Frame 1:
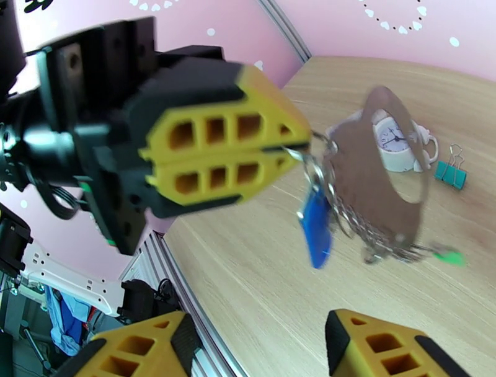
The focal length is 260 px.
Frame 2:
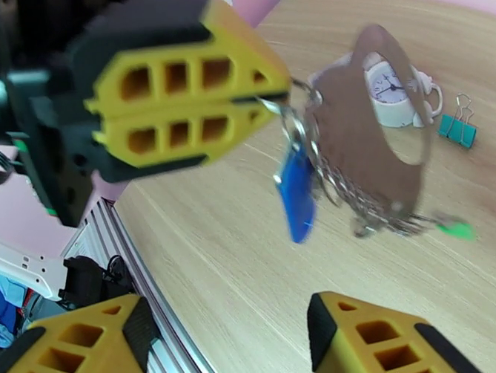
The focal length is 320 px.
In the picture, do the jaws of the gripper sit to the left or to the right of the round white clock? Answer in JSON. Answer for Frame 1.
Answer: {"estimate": "left"}
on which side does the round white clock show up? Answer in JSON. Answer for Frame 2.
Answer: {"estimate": "right"}
